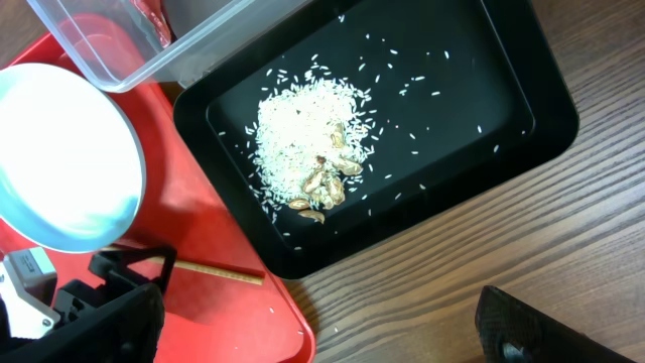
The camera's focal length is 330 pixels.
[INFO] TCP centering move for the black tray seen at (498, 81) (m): 0.144 to the right, 0.035 up
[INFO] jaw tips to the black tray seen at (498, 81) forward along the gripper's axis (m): 0.204
